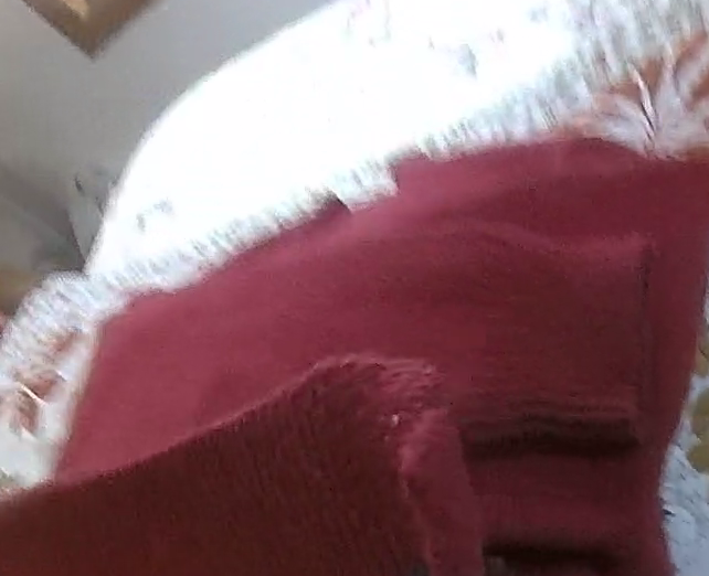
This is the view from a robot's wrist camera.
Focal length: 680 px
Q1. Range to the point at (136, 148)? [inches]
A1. 105

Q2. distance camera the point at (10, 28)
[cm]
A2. 226

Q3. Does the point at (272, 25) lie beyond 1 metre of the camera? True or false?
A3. True.

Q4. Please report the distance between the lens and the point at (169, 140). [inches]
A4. 66

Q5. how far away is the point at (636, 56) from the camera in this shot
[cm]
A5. 36

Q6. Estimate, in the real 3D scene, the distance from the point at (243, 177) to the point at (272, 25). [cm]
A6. 119

